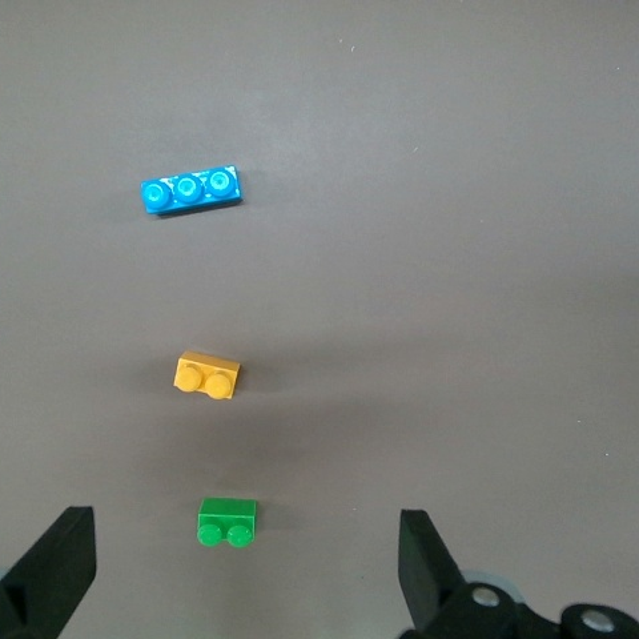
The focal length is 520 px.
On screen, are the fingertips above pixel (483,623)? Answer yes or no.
Yes

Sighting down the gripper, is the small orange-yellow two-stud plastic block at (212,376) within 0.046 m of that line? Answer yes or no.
No

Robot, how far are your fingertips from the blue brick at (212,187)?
38.6 cm

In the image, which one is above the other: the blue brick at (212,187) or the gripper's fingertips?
The blue brick at (212,187)

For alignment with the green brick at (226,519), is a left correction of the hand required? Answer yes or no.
Yes

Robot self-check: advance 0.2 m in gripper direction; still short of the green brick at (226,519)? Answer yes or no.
Yes

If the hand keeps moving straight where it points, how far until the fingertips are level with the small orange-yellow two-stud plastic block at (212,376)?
36.5 cm

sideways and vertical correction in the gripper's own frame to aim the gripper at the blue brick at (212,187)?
5.7 cm left / 16.5 cm up

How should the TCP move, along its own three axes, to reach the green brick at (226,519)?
5.2 cm left / 18.8 cm down / 38.9 cm forward

